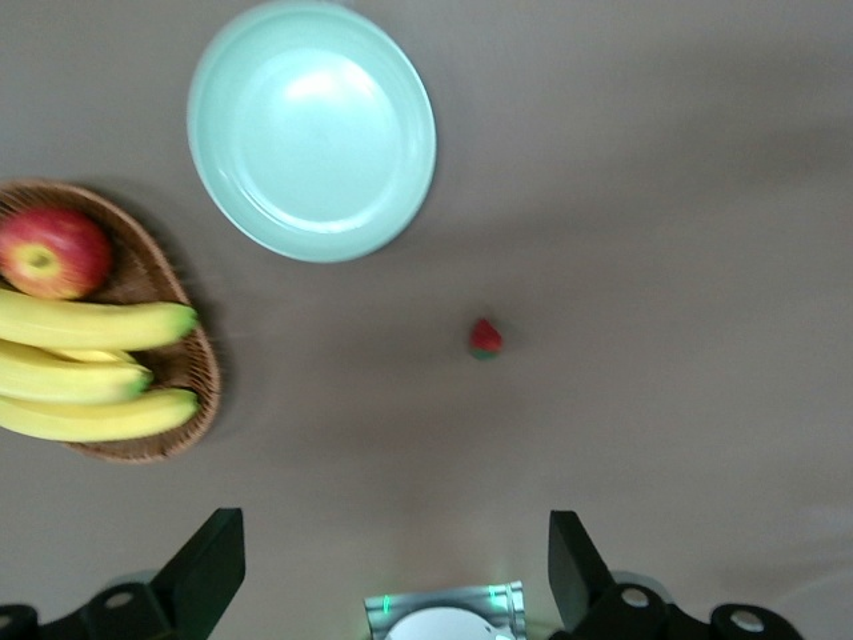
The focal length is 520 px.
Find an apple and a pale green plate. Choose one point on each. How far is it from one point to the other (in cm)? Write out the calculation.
Apple: at (53, 251), depth ≈ 40.4 cm
Pale green plate: at (312, 130), depth ≈ 42.8 cm
Offset across the image ≈ 22.5 cm
Depth offset = 42.8 − 40.4 = 2.4 cm
Total distance = √(offset across the image² + depth offset²) = √(22.5² + 2.4²) = 22.6 cm
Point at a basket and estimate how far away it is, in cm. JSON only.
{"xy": [209, 378], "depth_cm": 49.3}
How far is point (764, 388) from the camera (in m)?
0.528
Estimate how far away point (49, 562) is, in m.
0.607
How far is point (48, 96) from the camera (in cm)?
42.0
